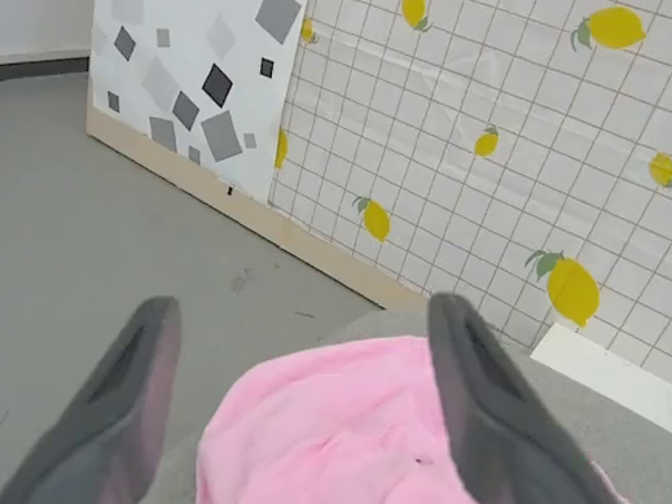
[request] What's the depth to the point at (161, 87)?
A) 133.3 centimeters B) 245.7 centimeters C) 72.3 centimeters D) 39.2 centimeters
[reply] A) 133.3 centimeters
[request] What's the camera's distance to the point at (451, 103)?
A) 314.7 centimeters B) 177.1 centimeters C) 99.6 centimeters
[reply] C) 99.6 centimeters
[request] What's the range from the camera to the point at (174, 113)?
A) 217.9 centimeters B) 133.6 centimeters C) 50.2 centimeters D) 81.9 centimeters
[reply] B) 133.6 centimeters
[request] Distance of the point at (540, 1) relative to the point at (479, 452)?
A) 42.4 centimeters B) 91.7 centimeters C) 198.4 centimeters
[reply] B) 91.7 centimeters
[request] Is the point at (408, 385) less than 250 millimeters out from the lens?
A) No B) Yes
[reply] A) No
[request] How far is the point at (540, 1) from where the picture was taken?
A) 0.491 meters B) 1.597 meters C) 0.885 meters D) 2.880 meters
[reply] C) 0.885 meters
